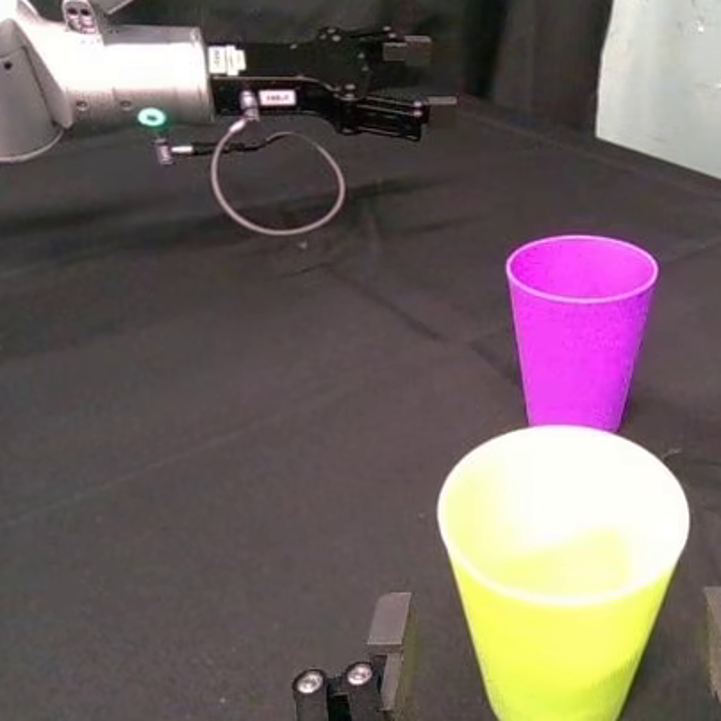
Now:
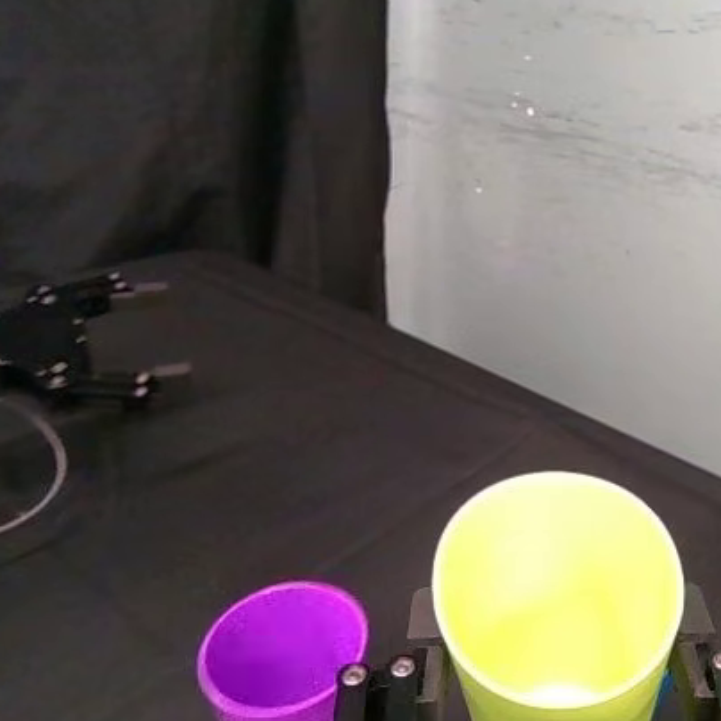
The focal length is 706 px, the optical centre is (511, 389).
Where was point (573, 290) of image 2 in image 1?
out of view
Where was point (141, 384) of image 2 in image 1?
[417, 108]
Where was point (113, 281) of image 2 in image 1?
[386, 31]
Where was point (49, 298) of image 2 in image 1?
[336, 37]
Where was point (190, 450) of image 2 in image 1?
[436, 215]
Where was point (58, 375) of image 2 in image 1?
[349, 92]
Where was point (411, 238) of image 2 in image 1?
[621, 89]
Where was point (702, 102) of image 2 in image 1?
out of view
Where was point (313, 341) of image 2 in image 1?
[538, 149]
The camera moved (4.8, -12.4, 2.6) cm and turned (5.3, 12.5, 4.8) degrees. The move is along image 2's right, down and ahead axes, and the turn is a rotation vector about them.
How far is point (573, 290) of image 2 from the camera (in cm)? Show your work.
Same point in image 1: out of view, so can't triangulate
Estimated depth ≈ 88.6 cm
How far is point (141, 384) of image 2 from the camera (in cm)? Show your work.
Same point in image 1: (417, 108)
Lens distortion: small
Without the rotation = (417, 108) rotated by (-5.3, -12.5, -4.8) degrees = (237, 183)
Shift in y = 183 − 384 = -201 px
Pixels from centre = 183 − 389 = -206 px
Depth = (focal length × move down − pixels from centre × move ahead) ÷ shift = (706 × (-12.4) − (-206) × 2.6) ÷ (-201) = (-8754.4 − (-535.6)) ÷ (-201) = -8218.8 ÷ (-201) = 40.9 cm
